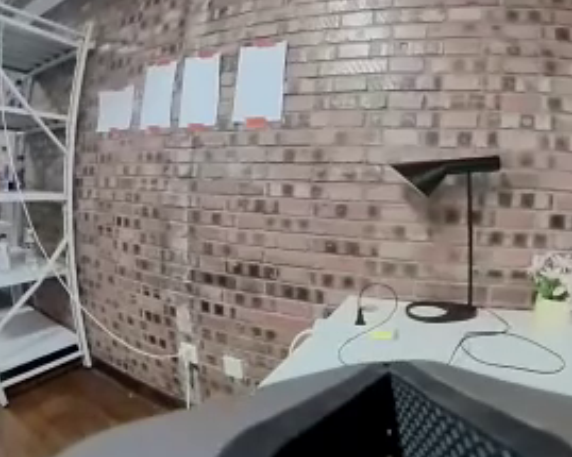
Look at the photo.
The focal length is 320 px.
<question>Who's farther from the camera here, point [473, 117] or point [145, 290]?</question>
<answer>Point [145, 290], by depth.</answer>
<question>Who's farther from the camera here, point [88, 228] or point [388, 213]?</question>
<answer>Point [88, 228], by depth.</answer>
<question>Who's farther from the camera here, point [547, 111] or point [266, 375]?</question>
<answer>Point [266, 375], by depth.</answer>
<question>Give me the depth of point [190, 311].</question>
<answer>Its depth is about 1.41 m.</answer>
